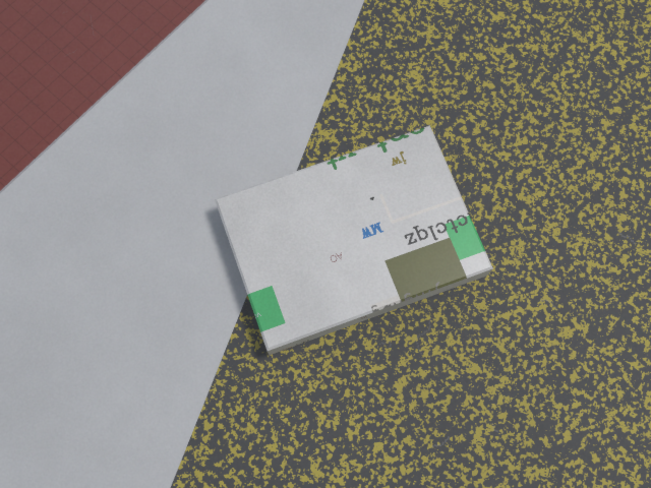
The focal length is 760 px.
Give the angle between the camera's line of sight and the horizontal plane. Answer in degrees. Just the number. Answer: 74
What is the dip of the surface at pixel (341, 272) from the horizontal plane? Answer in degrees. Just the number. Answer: 0
